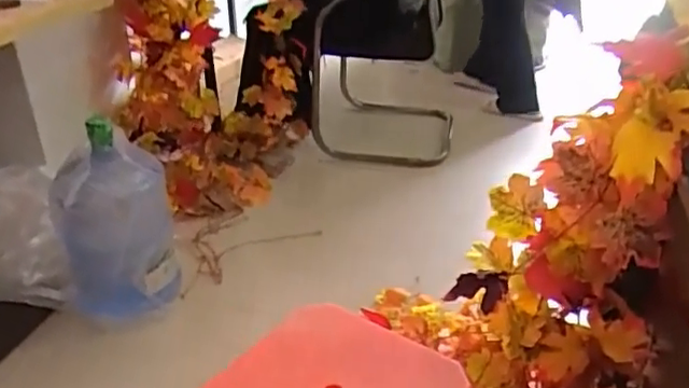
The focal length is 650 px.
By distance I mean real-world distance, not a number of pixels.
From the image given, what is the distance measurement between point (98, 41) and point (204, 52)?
35.5 cm

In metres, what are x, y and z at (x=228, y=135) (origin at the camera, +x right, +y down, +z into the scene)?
(-0.469, -0.238, 2.636)

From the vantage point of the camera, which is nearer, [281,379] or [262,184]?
[281,379]

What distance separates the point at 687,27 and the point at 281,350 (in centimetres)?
65.0

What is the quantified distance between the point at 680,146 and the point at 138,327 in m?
1.407

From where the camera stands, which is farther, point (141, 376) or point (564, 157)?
point (141, 376)

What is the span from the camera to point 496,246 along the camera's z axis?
0.983 m

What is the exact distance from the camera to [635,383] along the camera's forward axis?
3.402ft

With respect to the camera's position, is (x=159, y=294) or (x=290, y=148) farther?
(x=290, y=148)

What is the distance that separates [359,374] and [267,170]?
1.827 metres

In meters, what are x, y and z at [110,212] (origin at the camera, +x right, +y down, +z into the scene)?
(-0.544, 0.044, 1.511)

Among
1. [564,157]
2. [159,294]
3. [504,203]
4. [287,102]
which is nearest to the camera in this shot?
[564,157]

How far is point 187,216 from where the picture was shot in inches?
85.65

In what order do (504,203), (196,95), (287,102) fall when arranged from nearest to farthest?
(504,203) < (196,95) < (287,102)

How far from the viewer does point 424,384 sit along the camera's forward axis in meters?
0.785

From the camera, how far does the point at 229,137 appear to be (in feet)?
8.684

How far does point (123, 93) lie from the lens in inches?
89.73

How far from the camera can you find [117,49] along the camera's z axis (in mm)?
2264

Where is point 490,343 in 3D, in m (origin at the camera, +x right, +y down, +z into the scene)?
(0.246, 0.251, 1.096)

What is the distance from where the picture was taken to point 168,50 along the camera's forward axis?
7.355 feet

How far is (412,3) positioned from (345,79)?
47.3cm

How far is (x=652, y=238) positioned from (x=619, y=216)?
0.046m

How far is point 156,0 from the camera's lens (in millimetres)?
2174
